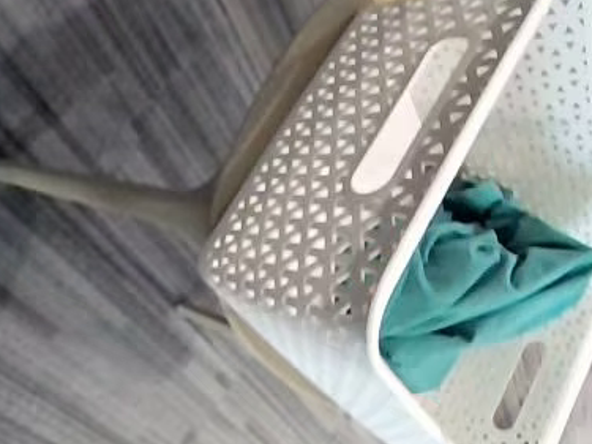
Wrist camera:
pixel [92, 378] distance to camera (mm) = 703
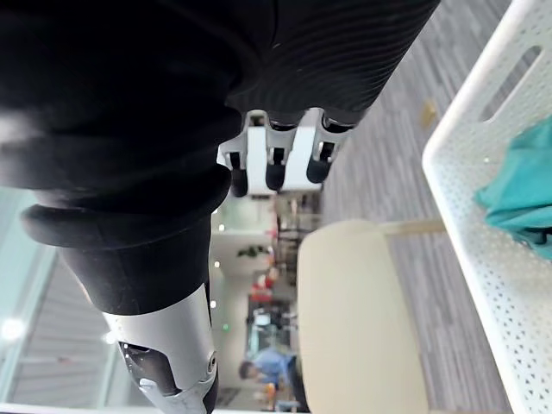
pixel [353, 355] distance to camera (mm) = 476
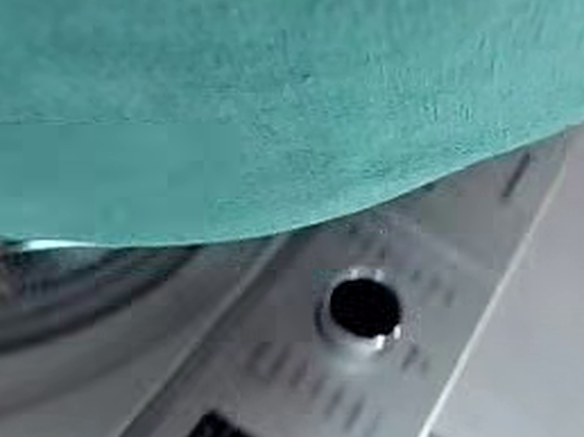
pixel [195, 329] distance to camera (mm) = 380
